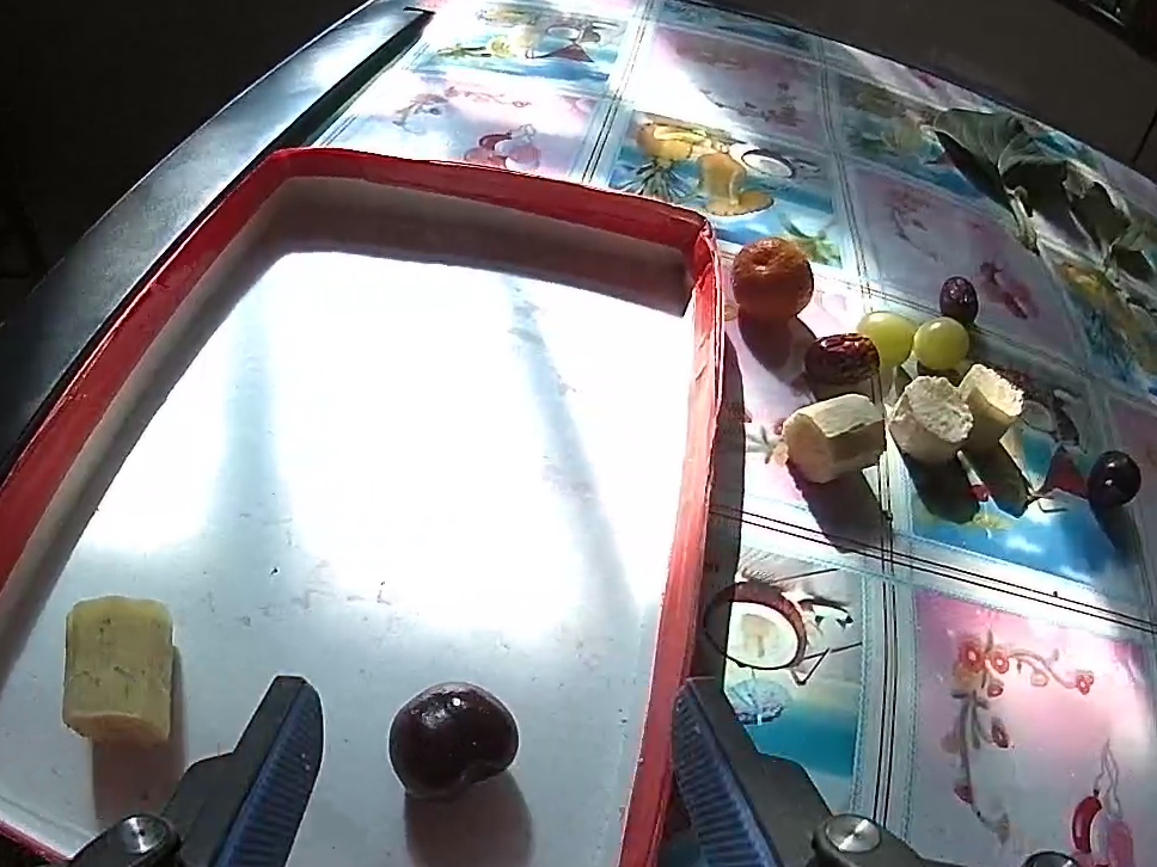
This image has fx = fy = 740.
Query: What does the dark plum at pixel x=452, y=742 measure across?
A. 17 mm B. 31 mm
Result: B. 31 mm
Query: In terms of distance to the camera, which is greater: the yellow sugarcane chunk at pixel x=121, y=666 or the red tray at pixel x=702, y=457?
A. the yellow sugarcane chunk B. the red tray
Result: B. the red tray
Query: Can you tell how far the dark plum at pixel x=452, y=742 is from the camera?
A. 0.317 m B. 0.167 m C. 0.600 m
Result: B. 0.167 m
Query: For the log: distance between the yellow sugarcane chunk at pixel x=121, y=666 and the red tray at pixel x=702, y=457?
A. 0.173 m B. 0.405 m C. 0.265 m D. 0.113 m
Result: A. 0.173 m
